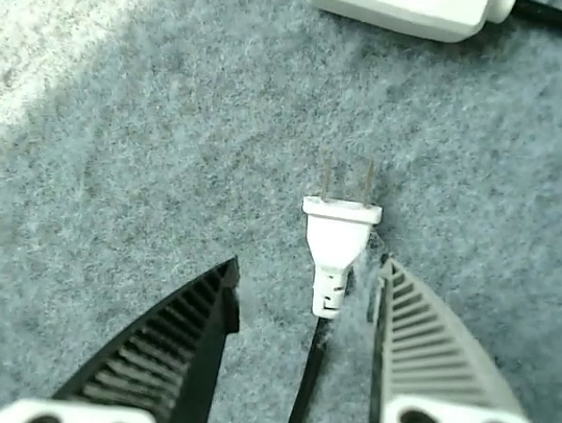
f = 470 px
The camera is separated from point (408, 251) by 15 centimeters.
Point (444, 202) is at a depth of 15 centimeters.
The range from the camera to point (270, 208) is 16 centimeters.
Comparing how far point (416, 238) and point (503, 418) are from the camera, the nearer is point (503, 418).
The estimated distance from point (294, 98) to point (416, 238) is 6 centimeters.
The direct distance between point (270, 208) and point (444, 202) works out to 6 centimeters.
